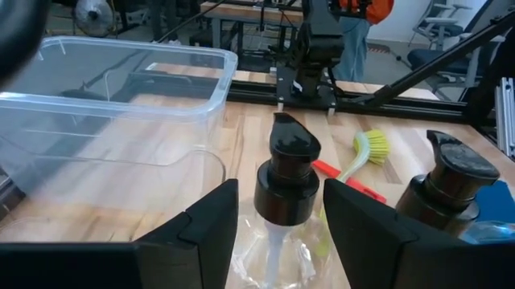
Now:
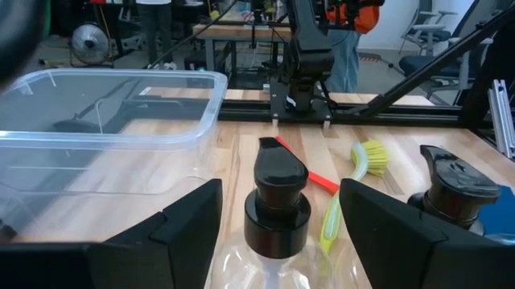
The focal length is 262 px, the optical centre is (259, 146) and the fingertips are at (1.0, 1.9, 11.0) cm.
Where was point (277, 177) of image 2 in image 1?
[291, 148]
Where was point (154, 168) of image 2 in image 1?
[162, 140]
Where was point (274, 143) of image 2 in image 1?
[289, 118]
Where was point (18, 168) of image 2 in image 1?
[31, 131]
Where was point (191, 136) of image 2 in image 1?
[201, 109]
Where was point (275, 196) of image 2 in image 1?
[287, 165]
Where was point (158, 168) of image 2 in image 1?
[166, 140]
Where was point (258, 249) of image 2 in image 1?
[267, 215]
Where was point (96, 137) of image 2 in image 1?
[107, 105]
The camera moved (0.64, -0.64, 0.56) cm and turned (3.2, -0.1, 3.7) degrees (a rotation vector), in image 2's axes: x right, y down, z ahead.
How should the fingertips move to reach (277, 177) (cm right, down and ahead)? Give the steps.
In image 1: (291, 148)
Lens distortion: small
Corrected for the turn = (291, 148) rotated by (-3.2, 0.1, -3.7) degrees = (292, 161)
Parallax in y = 161 - 177 = -16 px
Pixels from centre = 161 - 146 = 15 px
Depth = (focal length · move down - pixels from centre · move ahead) / parallax = (262 · (-0.64) - 15 · 0.56) / (-16) = (-167.68 - 8.4) / (-16) = -176.08 / (-16) = 11.0 cm
Right of the camera = (x - centre x) · depth / focal length = (277 - 259) · 11.0 / 262 = 0.8 cm
Down from the camera = (y - centre y) · depth / focal length = (177 - 146) · 11.0 / 262 = 1.3 cm
Offset = (right, down, depth) - fingertips = (0.8, 1.3, 11.0) - (1.0, 1.9, 11.0) = (-0.2, -0.6, 0.0) cm
Between the fingers? yes
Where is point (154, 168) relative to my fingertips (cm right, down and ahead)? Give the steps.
In image 1: (162, 140)
Lens distortion: small
Corrected for the turn = (162, 140) rotated by (-3.2, 0.1, -3.7) degrees = (163, 161)
Parallax in x = 163 - 154 = 9 px, too small to triangulate
Depth ≈ 22.9 cm
Right of the camera = (x - centre x) · depth / focal length = (154 - 259) · 22.9 / 262 = -9.2 cm
Down from the camera = (y - centre y) · depth / focal length = (168 - 146) · 22.9 / 262 = 1.9 cm
Offset = (right, down, depth) - fingertips = (-9.2, 1.9, 22.9) - (1.0, 1.9, 11.0) = (-10.2, 0.0, 11.9) cm
Between the fingers? no
